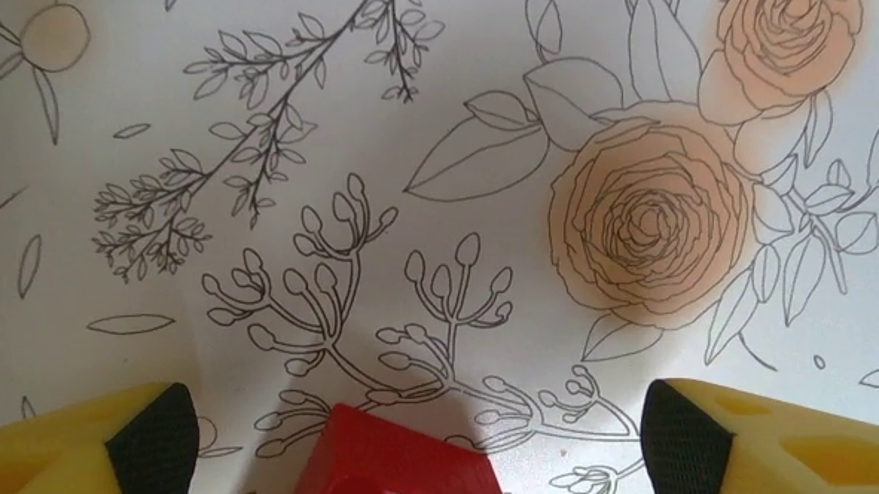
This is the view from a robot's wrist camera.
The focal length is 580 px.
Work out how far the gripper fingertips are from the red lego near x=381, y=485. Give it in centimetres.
About 1.3cm.

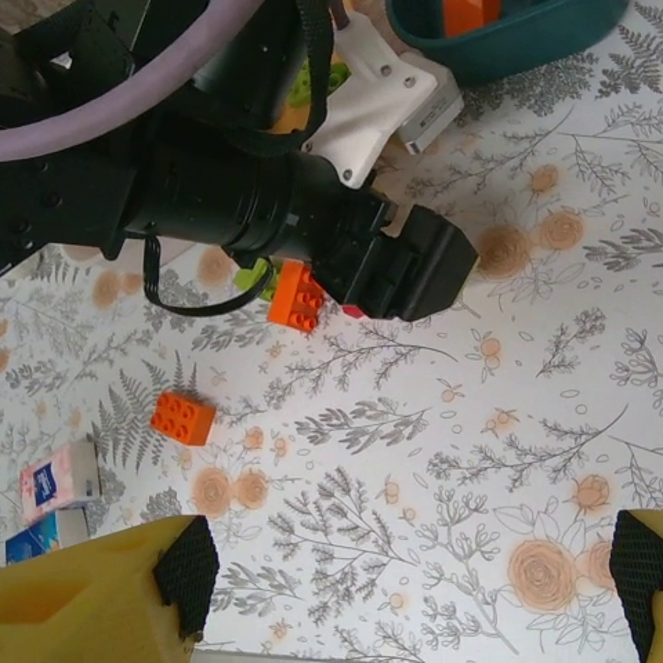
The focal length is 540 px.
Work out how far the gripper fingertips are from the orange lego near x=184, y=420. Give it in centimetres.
About 38.4cm.

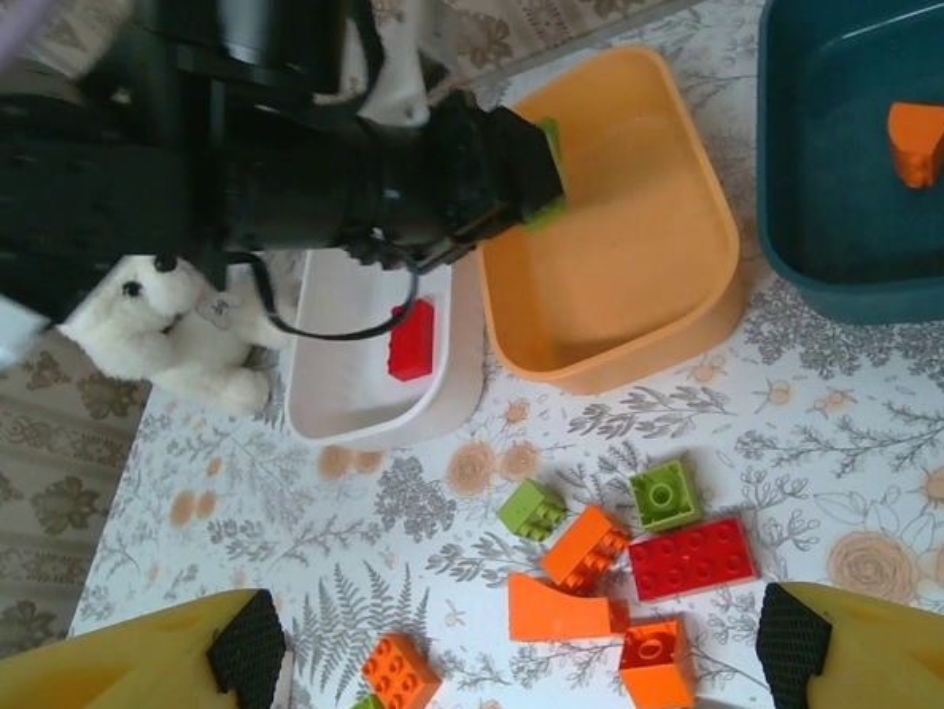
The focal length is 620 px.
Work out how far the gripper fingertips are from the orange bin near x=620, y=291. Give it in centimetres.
About 36.9cm.

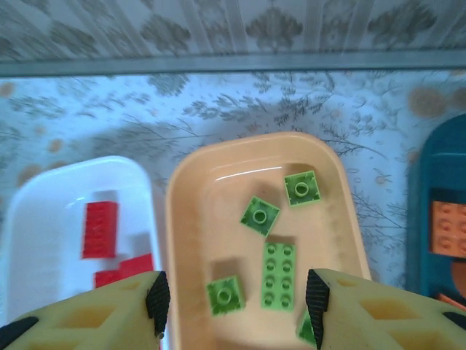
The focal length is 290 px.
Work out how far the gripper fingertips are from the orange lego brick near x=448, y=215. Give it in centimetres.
About 25.7cm.

